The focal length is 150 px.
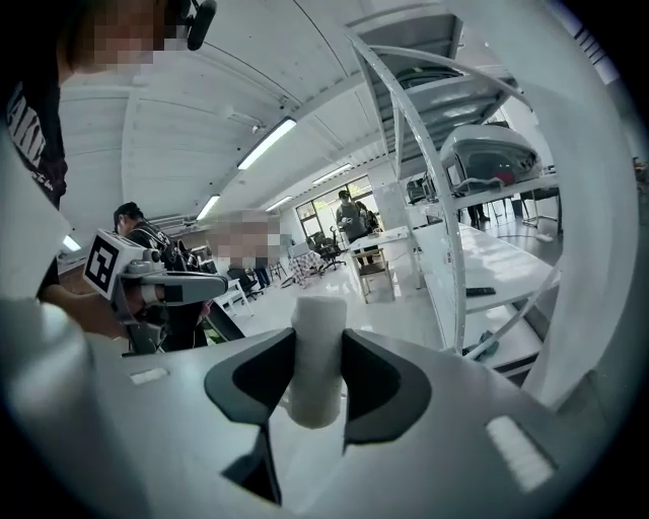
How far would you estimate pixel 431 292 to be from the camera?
1.311m

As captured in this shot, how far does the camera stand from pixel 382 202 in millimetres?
4585

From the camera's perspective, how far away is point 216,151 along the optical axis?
6.063 ft

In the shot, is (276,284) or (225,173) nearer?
(225,173)

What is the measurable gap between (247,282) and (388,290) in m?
3.557

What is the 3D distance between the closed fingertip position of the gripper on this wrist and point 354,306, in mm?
2041

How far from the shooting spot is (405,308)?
5.050 feet

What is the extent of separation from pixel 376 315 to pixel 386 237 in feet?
3.049

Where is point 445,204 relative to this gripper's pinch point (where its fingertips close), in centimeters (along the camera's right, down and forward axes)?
(37.5, -20.7, 27.0)

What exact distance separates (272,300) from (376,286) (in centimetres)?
231.0

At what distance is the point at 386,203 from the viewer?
14.878ft

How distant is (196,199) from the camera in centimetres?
284.8

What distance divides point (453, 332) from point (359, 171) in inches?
193.91

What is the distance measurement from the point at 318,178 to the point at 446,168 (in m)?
3.919

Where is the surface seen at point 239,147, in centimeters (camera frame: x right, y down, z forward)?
(-137.6, -178.3, 203.5)

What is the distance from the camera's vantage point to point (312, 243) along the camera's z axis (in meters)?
4.528

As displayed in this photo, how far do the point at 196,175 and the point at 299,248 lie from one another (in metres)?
2.534

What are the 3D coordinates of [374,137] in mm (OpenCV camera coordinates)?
(1171, -2693, 2887)

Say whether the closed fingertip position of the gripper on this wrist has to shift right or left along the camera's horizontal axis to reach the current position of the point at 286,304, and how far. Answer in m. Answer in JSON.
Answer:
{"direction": "left", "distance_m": 0.712}

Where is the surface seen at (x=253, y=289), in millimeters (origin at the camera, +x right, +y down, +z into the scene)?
(-2110, 1025, 4309)

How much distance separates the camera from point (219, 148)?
1.823 m

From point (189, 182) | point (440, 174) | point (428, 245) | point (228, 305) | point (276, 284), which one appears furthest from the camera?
point (276, 284)

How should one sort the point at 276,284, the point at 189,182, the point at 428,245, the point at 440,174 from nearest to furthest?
the point at 440,174, the point at 428,245, the point at 189,182, the point at 276,284

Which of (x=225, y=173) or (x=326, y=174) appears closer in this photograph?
(x=225, y=173)

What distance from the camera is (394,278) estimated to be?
2.324 meters

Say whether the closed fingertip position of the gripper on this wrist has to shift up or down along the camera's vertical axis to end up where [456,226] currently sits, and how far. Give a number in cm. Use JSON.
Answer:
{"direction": "up", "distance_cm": 14.2}

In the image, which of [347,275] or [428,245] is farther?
[347,275]
